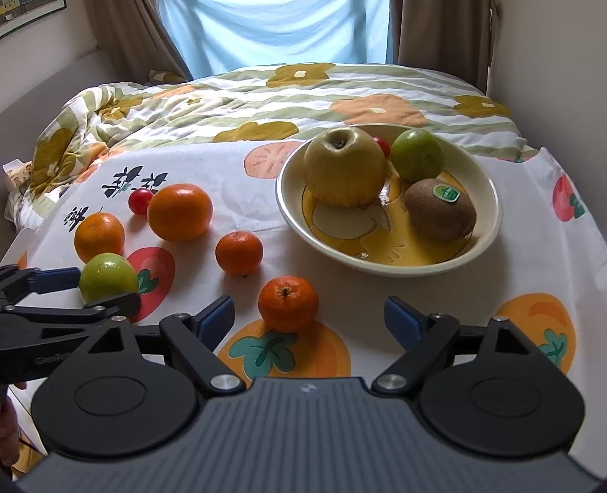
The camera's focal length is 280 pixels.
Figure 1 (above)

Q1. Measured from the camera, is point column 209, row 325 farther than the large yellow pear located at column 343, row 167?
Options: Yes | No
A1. No

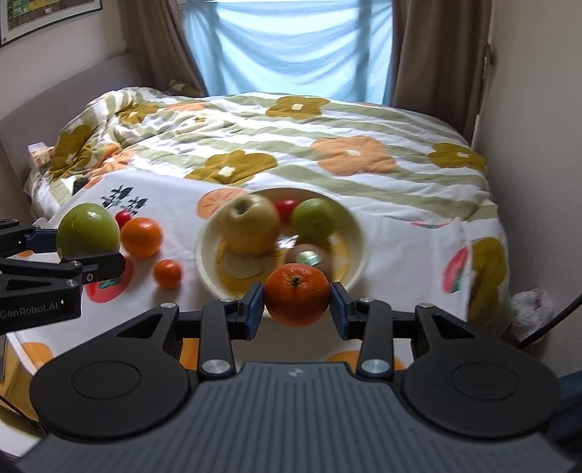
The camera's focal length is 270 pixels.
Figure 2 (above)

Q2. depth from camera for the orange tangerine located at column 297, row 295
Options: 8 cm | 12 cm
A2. 12 cm

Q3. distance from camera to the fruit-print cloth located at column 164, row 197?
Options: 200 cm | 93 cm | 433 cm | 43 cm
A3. 43 cm

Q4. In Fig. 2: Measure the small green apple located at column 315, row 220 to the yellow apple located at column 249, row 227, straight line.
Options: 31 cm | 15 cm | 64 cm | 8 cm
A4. 8 cm

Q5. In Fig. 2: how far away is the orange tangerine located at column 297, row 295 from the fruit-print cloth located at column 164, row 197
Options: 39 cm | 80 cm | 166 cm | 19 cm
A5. 39 cm

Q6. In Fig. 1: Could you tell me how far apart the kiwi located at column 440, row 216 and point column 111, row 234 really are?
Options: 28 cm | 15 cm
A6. 28 cm

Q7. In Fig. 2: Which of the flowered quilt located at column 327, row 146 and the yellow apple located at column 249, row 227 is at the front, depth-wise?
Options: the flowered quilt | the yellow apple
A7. the yellow apple

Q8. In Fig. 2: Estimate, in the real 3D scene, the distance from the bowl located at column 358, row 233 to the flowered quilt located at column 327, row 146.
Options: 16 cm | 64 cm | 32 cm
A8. 64 cm

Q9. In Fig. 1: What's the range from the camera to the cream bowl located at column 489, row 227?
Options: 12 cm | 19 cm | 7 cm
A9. 19 cm

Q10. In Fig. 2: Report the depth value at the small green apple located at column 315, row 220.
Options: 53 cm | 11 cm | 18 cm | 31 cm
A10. 31 cm

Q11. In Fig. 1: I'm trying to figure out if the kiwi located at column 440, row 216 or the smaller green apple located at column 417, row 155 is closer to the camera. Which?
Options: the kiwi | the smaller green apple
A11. the kiwi

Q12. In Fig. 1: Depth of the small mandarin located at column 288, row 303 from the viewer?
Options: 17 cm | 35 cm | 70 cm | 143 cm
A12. 17 cm

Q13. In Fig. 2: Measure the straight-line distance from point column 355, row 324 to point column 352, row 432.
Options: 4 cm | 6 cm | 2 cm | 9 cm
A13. 6 cm

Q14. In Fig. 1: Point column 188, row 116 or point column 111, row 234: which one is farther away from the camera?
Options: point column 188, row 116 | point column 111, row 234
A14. point column 188, row 116

